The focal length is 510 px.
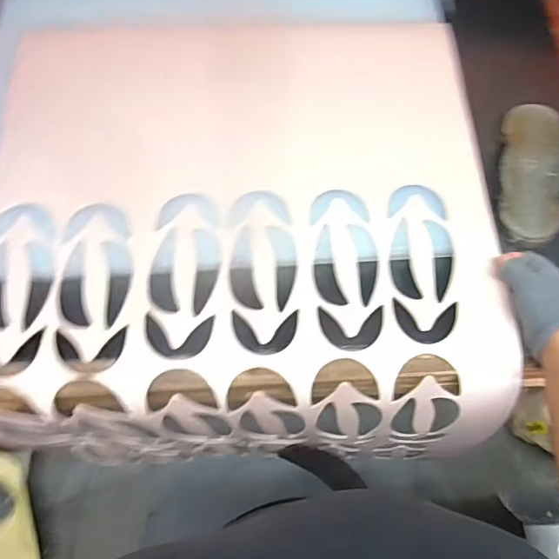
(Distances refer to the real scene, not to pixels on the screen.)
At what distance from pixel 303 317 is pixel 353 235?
0.108 meters

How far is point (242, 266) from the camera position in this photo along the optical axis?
1.817 ft

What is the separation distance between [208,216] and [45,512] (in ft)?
3.725

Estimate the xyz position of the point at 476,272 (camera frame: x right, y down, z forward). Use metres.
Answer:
(0.214, -0.007, 0.529)

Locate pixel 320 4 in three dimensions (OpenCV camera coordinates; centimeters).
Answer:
(6.3, -38.0, 76.1)

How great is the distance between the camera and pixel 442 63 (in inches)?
27.29

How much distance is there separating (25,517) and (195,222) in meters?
0.961

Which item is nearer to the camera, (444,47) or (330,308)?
(330,308)

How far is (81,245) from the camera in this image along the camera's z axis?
1.915 ft

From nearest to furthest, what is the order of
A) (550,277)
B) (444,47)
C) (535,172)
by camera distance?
(550,277) → (535,172) → (444,47)

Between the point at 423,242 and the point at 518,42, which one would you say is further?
the point at 518,42

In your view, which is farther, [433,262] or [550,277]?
[433,262]

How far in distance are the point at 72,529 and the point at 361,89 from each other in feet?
4.213

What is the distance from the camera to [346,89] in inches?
28.50

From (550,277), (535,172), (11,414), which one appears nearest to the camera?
(550,277)

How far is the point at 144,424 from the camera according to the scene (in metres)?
0.526

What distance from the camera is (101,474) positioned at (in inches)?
53.74

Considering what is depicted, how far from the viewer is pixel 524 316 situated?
0.481 meters

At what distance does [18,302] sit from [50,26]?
16.40 inches

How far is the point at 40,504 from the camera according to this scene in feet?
4.364

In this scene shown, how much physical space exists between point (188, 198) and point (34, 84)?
10.92 inches

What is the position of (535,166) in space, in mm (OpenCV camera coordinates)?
(310, -135, 595)

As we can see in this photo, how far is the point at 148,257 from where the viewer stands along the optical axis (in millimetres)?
567
